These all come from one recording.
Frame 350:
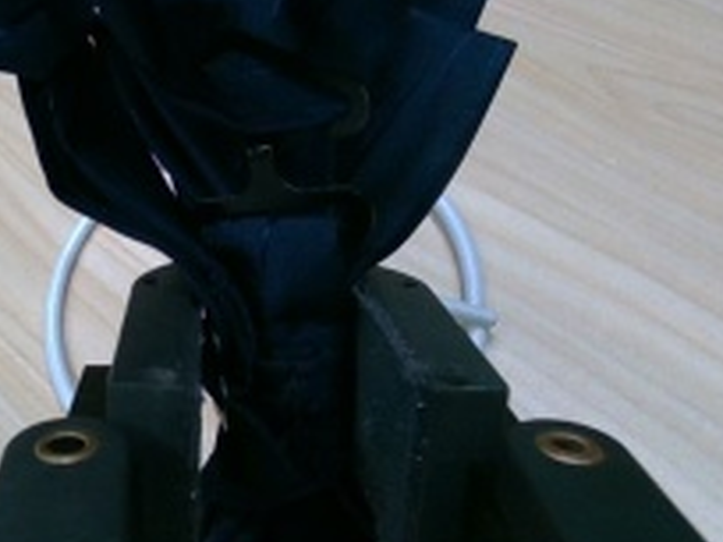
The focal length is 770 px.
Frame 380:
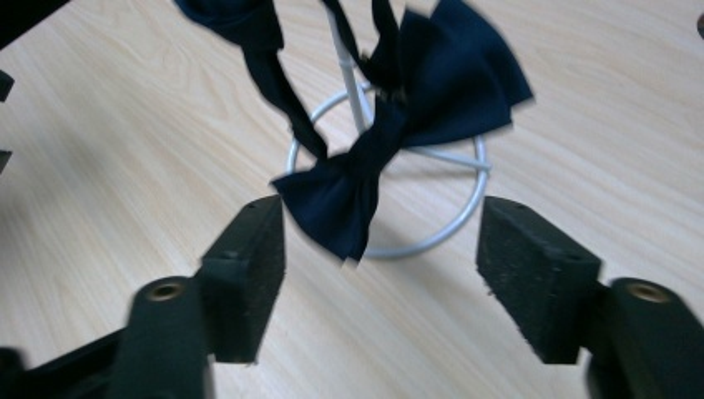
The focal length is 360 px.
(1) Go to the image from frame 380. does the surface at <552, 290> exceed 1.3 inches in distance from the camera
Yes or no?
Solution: yes
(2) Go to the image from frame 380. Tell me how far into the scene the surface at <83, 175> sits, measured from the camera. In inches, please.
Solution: 11.7 inches
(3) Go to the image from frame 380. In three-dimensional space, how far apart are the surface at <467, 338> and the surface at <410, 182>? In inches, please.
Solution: 3.9 inches
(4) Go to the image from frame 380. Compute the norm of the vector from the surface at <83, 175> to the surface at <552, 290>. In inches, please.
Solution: 13.7 inches
